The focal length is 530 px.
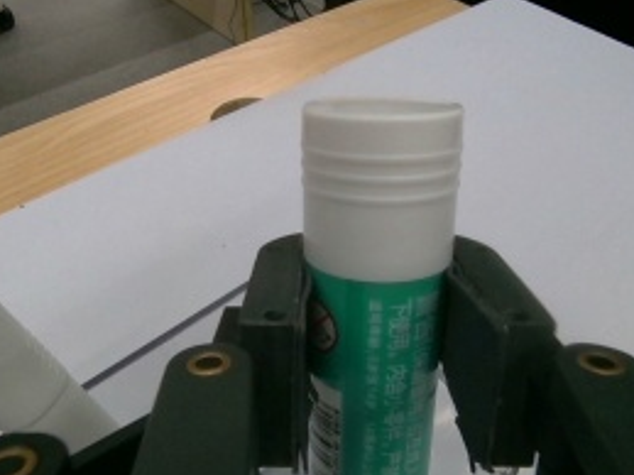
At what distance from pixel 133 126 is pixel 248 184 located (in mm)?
118

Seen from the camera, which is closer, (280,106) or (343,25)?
(280,106)

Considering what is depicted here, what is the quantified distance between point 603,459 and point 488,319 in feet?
0.080

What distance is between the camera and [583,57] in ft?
1.245

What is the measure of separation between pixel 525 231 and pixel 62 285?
0.727 ft

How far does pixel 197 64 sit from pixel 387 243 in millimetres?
361

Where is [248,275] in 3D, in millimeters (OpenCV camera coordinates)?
(-31, 17, 242)

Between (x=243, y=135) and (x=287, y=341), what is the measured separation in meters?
0.252

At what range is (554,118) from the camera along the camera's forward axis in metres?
0.329

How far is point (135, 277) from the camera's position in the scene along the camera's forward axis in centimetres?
24.0

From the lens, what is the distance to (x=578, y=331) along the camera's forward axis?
8.89 inches

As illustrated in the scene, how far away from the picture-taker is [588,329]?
0.227 m

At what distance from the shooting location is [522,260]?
0.828 ft

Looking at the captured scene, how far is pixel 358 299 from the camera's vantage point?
0.085 meters

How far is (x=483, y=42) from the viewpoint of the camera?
391 millimetres

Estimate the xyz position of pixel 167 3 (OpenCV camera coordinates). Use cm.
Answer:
(-50.4, -78.8, 179.4)

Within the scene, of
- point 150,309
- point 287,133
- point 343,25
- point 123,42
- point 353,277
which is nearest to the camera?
point 353,277

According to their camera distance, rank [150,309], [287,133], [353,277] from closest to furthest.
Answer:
[353,277]
[150,309]
[287,133]

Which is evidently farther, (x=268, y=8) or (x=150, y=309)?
(x=268, y=8)

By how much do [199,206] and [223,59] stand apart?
0.184 meters

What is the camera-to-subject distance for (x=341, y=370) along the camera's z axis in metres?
0.088

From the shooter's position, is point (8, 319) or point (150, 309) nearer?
point (8, 319)

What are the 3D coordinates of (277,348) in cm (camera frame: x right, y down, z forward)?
(-0.5, 1.6, 7.4)
